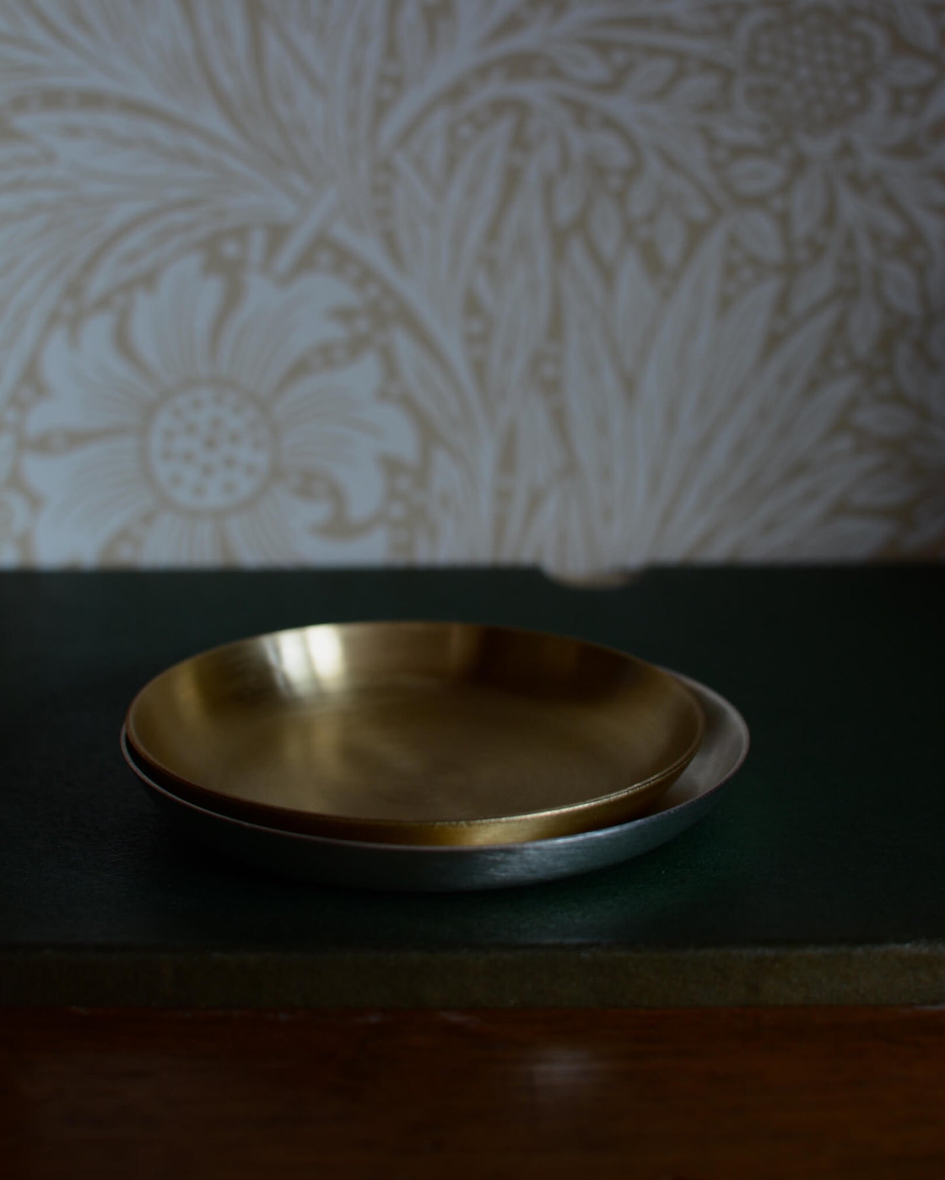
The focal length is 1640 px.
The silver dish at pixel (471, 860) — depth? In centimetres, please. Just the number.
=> 35.6
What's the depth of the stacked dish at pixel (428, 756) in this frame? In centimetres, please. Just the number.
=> 43.3
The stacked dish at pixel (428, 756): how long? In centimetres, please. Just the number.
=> 16.2
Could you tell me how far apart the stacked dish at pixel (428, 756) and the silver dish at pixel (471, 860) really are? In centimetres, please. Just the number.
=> 7.9
